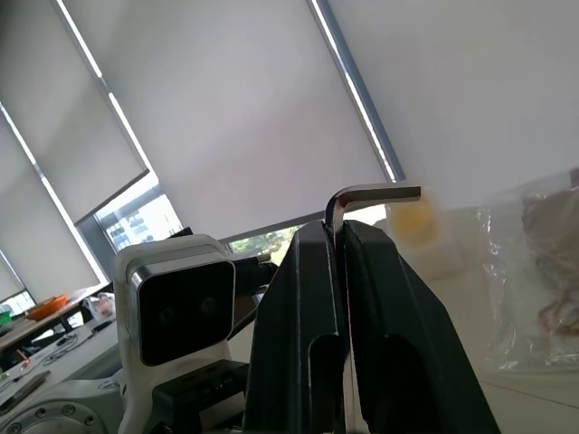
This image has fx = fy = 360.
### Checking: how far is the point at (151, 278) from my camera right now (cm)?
13.5 cm

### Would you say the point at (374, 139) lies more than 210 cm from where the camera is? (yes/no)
no

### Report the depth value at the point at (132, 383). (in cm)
14.6 cm

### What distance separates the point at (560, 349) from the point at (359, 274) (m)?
0.302 m

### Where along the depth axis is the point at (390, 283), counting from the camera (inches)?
2.6 in

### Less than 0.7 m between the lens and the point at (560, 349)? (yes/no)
yes

